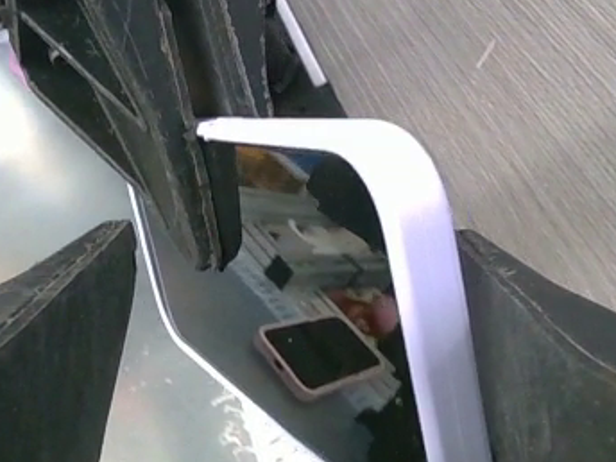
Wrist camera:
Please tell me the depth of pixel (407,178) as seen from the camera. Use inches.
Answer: ~4.0 in
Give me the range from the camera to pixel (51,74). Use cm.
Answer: ~18.8 cm
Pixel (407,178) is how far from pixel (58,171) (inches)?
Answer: ~20.7 in
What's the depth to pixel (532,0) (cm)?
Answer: ~45.5 cm
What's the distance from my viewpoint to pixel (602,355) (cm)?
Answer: ~8.4 cm
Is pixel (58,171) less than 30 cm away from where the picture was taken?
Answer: no
